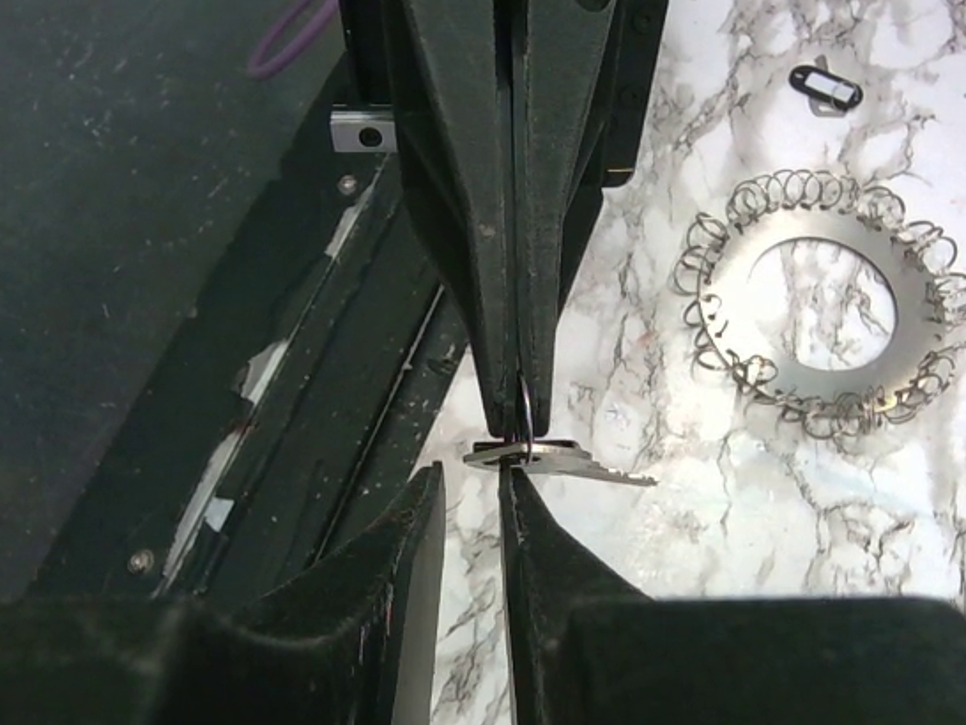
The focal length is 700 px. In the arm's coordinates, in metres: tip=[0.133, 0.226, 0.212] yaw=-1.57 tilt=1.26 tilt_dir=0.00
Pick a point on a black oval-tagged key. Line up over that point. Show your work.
Black oval-tagged key: at (827, 89)
Going straight down, the gripper lands at: (478, 594)
Gap right in the image ≈ 0.226 m
Gap up in the image ≈ 0.317 m
Image right, in the arm's axes = (cos(yaw), sin(yaw)) = (cos(-1.57), sin(-1.57)) = (0.001, -1.000)
Image up, in the arm's axes = (-sin(yaw), cos(yaw)) = (1.000, 0.001)
Move = gap right · image right + gap up · image up = 0.226 · (0.001, -1.000) + 0.317 · (1.000, 0.001) = (0.317, -0.226) m
New position = tip + move = (0.133, 0.226) + (0.317, -0.226) = (0.450, 0.000) m
Distance to move = √(0.317² + (-0.226)²) = 0.389 m
Already lined up (within 0.02 m)? 0.389 ≥ 0.02, so no
